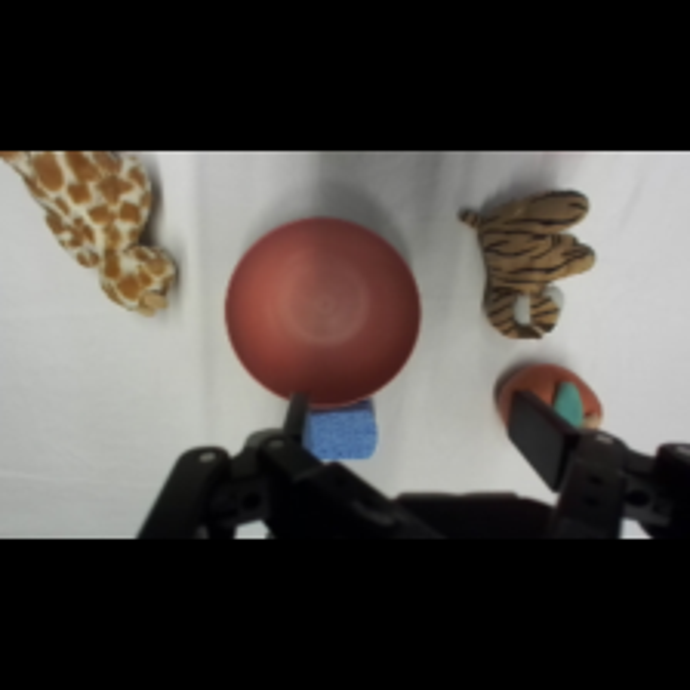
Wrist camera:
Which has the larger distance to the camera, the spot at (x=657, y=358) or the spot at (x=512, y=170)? the spot at (x=657, y=358)
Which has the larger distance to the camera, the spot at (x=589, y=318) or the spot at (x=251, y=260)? the spot at (x=589, y=318)
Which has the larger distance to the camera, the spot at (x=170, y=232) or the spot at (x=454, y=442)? the spot at (x=454, y=442)
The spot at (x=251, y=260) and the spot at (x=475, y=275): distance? 222 millimeters
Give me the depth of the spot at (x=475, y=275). 379 millimeters
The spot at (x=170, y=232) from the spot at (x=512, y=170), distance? 330 millimeters
